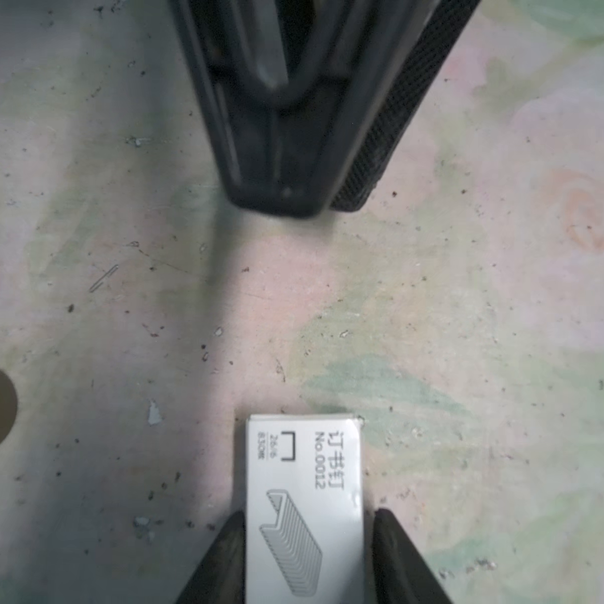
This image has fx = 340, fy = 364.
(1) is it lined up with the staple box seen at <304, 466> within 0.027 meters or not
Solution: Yes
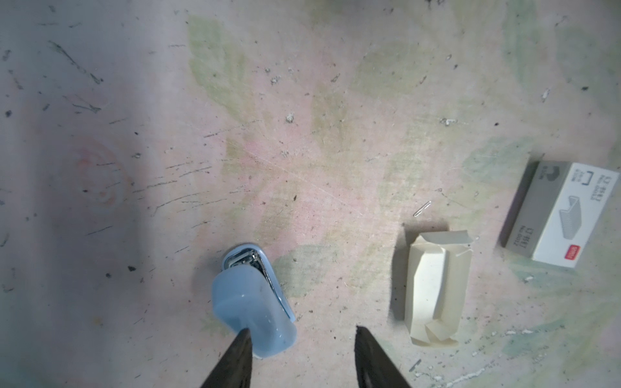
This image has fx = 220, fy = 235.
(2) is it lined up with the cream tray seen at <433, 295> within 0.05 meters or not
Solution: No
